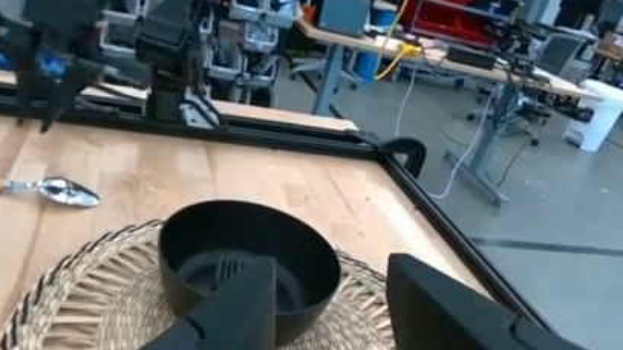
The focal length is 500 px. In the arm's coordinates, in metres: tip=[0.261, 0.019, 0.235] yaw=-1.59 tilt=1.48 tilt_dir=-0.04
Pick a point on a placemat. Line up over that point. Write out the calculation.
Placemat: pixel (91, 314)
Spot straight below the gripper: below the image
Error right in the image ≈ -0.122 m
Error up in the image ≈ 0.223 m
Image right, in the arm's axes = (cos(yaw), sin(yaw)) = (cos(-1.59), sin(-1.59)) = (-0.019, -1.000)
Image up, in the arm's axes = (-sin(yaw), cos(yaw)) = (1.000, -0.019)
Move = error right · image right + error up · image up = -0.122 · (-0.019, -1.000) + 0.223 · (1.000, -0.019) = (0.225, 0.118) m
New position = tip + move = (0.261, 0.019) + (0.225, 0.118) = (0.486, 0.137) m
Length of the move = √(0.225² + 0.118²) = 0.254 m
Lined up already (within 0.02 m)? 0.254 ≥ 0.02, so no
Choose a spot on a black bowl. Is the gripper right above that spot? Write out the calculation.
Black bowl: pixel (221, 233)
Spot straight below the gripper: below the image
Error right in the image ≈ -0.032 m
Error up in the image ≈ 0.332 m
Image right, in the arm's axes = (cos(yaw), sin(yaw)) = (cos(-1.59), sin(-1.59)) = (-0.019, -1.000)
Image up, in the arm's axes = (-sin(yaw), cos(yaw)) = (1.000, -0.019)
Move = error right · image right + error up · image up = -0.032 · (-0.019, -1.000) + 0.332 · (1.000, -0.019) = (0.333, 0.026) m
New position = tip + move = (0.261, 0.019) + (0.333, 0.026) = (0.594, 0.045) m
Length of the move = √(0.333² + 0.026²) = 0.334 m
Lined up (within 0.02 m)? 0.334 ≥ 0.02, so no
